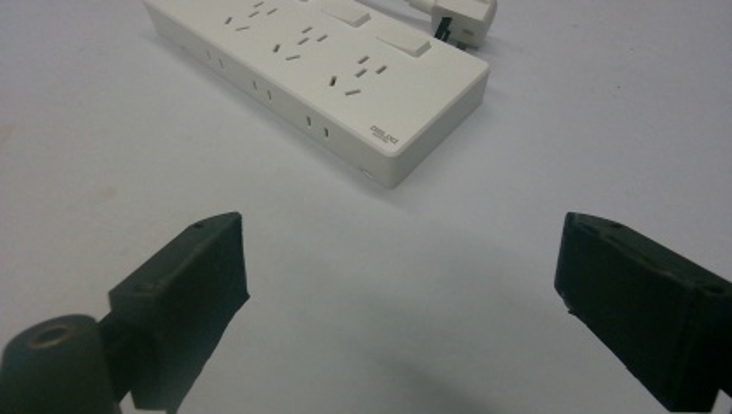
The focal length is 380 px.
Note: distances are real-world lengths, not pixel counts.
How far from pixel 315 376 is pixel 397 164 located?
9.6 centimetres

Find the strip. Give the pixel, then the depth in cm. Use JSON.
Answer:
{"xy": [320, 73], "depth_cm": 19.8}

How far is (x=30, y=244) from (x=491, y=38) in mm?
287

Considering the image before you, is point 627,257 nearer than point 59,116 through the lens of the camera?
Yes

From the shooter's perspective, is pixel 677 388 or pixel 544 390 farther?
pixel 544 390

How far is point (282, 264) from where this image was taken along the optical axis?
0.544 ft

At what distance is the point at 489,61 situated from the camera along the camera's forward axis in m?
0.241

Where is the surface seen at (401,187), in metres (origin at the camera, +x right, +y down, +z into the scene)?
(0.018, -0.010, 0.188)

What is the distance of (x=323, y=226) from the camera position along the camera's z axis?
0.176 meters

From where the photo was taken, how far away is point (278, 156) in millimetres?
200

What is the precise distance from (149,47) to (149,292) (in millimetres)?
256

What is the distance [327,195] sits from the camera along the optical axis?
18.6cm

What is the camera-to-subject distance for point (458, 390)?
13.7 centimetres

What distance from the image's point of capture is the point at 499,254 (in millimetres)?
167

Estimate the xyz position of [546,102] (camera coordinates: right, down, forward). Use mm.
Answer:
(106, -61, 220)

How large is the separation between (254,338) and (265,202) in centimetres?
6.5

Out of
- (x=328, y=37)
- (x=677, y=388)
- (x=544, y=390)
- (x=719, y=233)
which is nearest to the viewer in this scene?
(x=677, y=388)

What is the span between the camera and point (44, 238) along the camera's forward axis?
0.573ft
